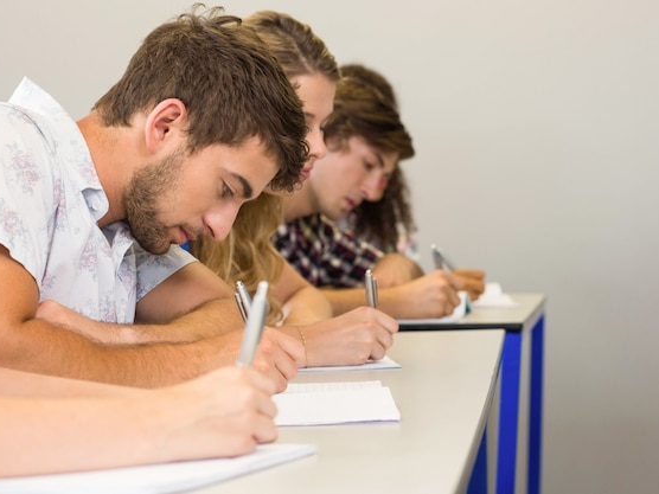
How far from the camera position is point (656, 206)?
3914mm

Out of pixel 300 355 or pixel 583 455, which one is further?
pixel 583 455

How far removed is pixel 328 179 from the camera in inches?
111

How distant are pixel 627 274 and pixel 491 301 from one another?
4.20 feet

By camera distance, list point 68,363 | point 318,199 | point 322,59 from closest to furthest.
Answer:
point 68,363
point 322,59
point 318,199

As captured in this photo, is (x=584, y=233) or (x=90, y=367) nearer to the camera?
(x=90, y=367)

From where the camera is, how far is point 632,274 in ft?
13.0

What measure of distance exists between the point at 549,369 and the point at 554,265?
1.30 ft

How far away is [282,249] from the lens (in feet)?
9.48

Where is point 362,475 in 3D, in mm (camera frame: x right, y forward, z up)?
(26, 835, -181)

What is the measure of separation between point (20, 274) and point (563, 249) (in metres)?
3.04

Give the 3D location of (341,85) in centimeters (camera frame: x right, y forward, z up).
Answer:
(3, 287, 44)

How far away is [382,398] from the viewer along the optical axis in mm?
1208

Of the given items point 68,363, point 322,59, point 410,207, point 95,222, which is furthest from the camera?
point 410,207

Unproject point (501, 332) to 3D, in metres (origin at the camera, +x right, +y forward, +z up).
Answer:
(0.33, 2.03, -0.16)

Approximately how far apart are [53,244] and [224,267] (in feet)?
2.45

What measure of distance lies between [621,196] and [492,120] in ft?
1.83

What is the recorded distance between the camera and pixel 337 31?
4083 millimetres

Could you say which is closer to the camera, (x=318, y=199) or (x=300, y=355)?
(x=300, y=355)

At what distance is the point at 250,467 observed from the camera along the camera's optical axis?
82cm

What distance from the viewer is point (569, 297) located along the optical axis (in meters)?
4.00

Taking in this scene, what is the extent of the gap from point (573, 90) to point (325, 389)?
2.91 metres

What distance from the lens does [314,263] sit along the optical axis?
3.00 meters
